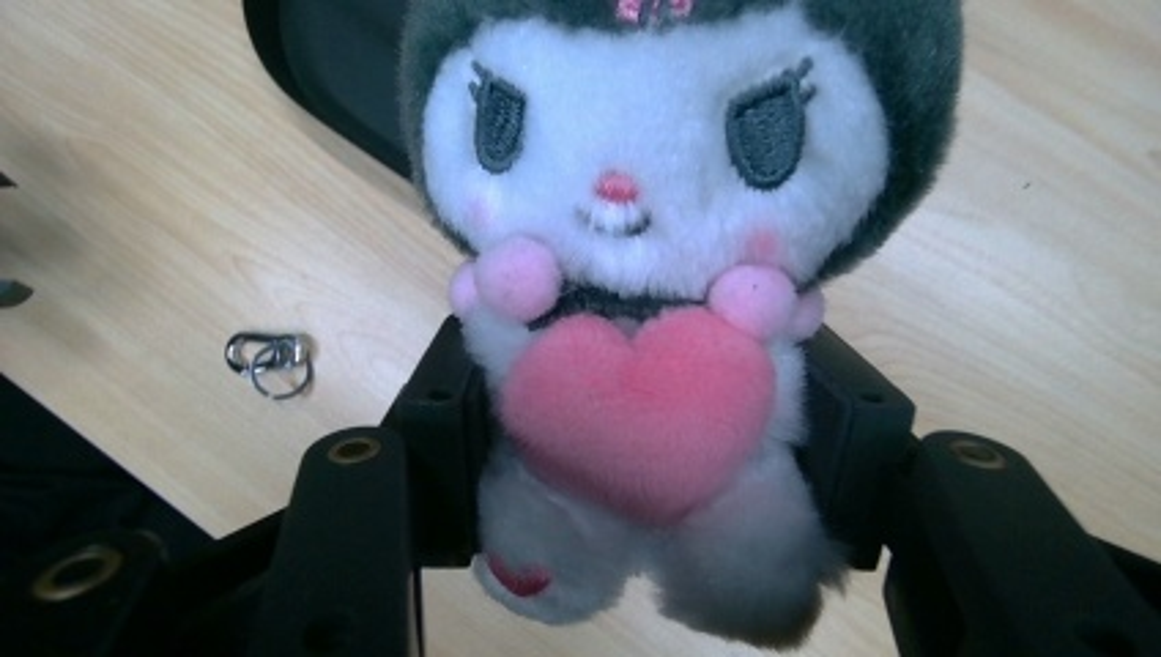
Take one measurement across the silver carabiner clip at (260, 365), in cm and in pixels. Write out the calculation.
True size ≈ 4.7 cm
Edge pixels: (228, 365), (310, 365)
Size in pixels = 310 − 228 = 82 px
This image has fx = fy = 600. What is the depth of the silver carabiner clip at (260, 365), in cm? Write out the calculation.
Distance = focal length × true size ÷ size in pixels = 600 × 4.7 ÷ 82 = 34.4 cm
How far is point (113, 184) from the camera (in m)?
0.337
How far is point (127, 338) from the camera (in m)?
0.338
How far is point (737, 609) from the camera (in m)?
0.075
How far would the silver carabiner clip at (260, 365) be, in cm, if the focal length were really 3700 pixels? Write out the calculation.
Distance = focal length × true size ÷ size in pixels = 3700 × 4.7 ÷ 82 = 212.1 cm
